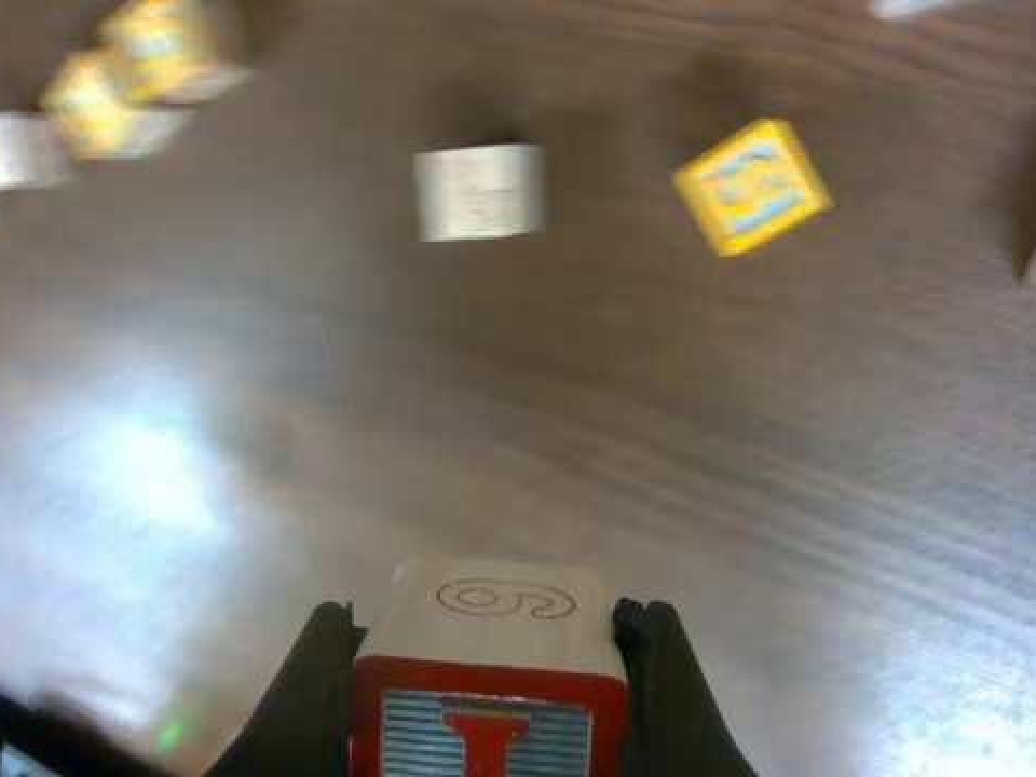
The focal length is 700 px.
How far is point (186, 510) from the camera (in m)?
0.380
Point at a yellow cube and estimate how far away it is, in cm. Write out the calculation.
Position in the image: (750, 186)
Endpoints: (725, 141), (776, 233)
Apparent size = sqrt((776 - 725)**2 + (233 - 141)**2) = 105 px
Physical size ~ 3.2 cm
Distance from the camera = focal length * physical size / apparent size = 700 * 3.2 / 105 = 21.3 cm
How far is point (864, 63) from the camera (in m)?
0.216
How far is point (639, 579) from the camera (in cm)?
29.5
